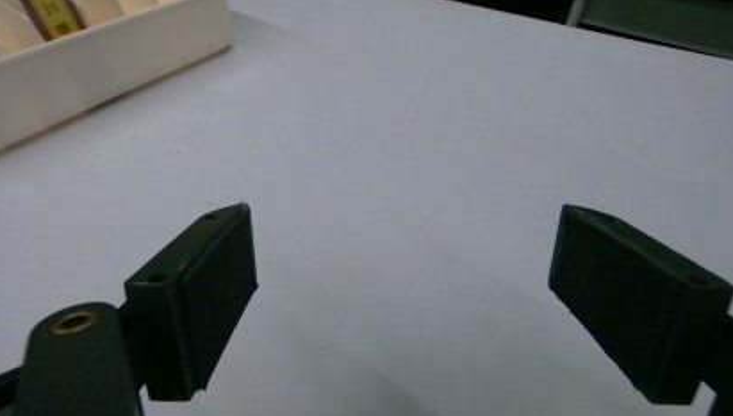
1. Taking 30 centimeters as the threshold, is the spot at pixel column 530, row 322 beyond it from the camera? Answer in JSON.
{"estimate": false}
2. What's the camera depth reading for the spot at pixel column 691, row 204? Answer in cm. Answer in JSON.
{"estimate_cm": 21.4}
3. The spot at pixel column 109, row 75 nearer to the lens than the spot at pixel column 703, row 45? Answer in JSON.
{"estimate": true}
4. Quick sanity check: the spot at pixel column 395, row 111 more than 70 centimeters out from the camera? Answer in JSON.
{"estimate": false}
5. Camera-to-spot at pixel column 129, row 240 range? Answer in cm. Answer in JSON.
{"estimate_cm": 19.8}
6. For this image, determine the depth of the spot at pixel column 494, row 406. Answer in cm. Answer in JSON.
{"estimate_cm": 14.4}
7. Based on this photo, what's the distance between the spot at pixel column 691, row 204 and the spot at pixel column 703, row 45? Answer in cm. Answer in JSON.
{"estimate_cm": 150.1}
